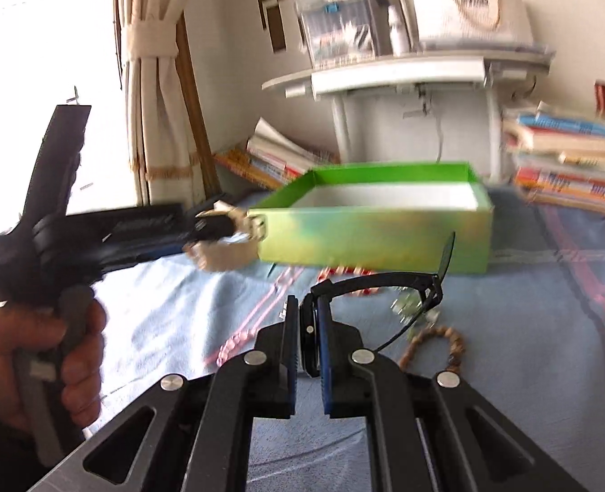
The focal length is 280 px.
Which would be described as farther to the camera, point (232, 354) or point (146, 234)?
point (232, 354)

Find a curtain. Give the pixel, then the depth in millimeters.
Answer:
(152, 90), 427 millimeters

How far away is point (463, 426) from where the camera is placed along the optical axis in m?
0.04

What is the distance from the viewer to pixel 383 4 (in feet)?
1.31

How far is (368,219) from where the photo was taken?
0.27 metres

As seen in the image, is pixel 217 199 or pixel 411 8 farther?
pixel 217 199

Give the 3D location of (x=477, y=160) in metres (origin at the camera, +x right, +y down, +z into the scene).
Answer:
(0.404, -0.193, 0.524)

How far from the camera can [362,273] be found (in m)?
0.29

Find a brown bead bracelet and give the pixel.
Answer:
(435,346)

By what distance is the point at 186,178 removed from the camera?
55.4 centimetres

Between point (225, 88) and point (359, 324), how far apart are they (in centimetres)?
69.6

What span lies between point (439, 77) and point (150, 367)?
46.0 cm

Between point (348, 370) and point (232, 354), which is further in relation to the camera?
point (232, 354)

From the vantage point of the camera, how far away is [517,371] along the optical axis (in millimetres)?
137

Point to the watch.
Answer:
(224,256)

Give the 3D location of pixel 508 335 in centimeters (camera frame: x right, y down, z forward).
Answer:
(16.4, 7.5, 16.8)

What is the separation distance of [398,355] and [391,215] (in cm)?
12.9

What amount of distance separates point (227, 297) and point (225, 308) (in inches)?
0.71

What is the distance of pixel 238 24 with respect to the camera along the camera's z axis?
591 mm

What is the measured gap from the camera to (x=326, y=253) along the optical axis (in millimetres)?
308
